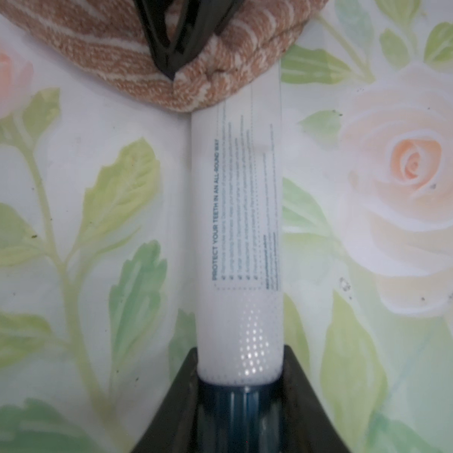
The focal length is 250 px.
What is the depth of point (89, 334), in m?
0.10
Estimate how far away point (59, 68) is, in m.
0.13
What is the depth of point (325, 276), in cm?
11.1
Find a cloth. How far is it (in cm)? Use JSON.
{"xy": [92, 30], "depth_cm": 11.3}
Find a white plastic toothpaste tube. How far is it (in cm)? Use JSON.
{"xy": [236, 129], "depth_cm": 10.6}
